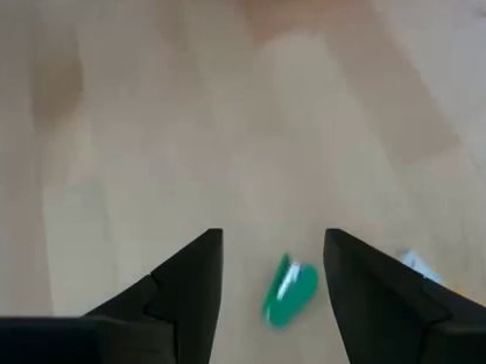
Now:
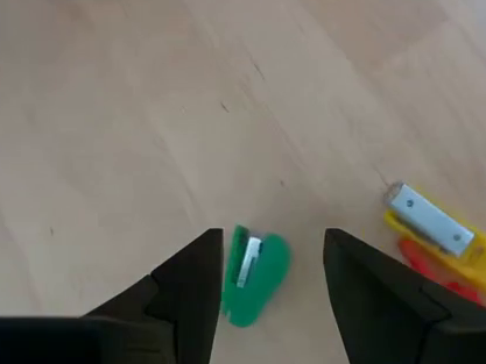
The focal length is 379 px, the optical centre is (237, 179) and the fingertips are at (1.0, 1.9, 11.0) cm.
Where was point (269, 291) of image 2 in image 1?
[300, 305]
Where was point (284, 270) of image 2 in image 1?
[313, 292]
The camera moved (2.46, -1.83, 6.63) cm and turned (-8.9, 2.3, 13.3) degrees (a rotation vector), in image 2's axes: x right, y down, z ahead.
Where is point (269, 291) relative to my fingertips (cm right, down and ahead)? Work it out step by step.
Match in image 1: (300, 305)
Lens distortion: small
Without the rotation = (300, 305) rotated by (8.9, -2.3, -13.3) degrees = (302, 227)
Disparity in y = 227 - 291 = -64 px
Pixels from centre = 227 - 179 = 48 px
Depth = (focal length * move down - pixels from centre * move ahead) / disparity = (379 * (-1.83) - 48 * 6.63) / (-64) = (-693.57 - 318.24) / (-64) = -1011.81 / (-64) = 15.8 cm
Right of the camera = (x - centre x) * depth / focal length = (269 - 237) * 15.8 / 379 = 1.3 cm
Down from the camera = (y - centre y) * depth / focal length = (291 - 179) * 15.8 / 379 = 4.7 cm
From the fingertips = (right, down, depth) - fingertips = (1.3, 4.7, 15.8) - (1.0, 1.9, 11.0) = (0.3, 2.8, 4.8) cm
Between the fingers? no
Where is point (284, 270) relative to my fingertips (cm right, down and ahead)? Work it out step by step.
Match in image 1: (313, 292)
Lens distortion: small
Without the rotation = (313, 292) rotated by (8.9, -2.3, -13.3) degrees = (312, 212)
Disparity in y = 212 - 270 = -58 px
Pixels from centre = 212 - 179 = 33 px
Depth = (focal length * move down - pixels from centre * move ahead) / disparity = (379 * (-1.83) - 33 * 6.63) / (-58) = (-693.57 - 218.79) / (-58) = -912.36 / (-58) = 15.7 cm
Right of the camera = (x - centre x) * depth / focal length = (284 - 237) * 15.7 / 379 = 1.9 cm
Down from the camera = (y - centre y) * depth / focal length = (270 - 179) * 15.7 / 379 = 3.8 cm
From the fingertips = (right, down, depth) - fingertips = (1.9, 3.8, 15.7) - (1.0, 1.9, 11.0) = (0.9, 1.9, 4.7) cm
Between the fingers? no
